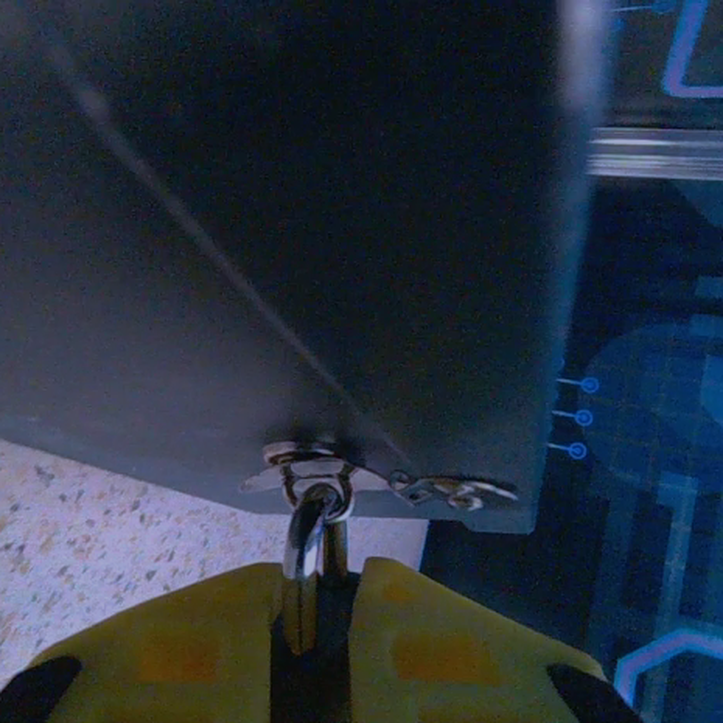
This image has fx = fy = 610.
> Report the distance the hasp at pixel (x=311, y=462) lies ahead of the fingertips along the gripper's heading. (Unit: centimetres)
0.7 cm
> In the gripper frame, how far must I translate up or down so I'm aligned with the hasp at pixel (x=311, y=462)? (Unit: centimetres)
2.0 cm up
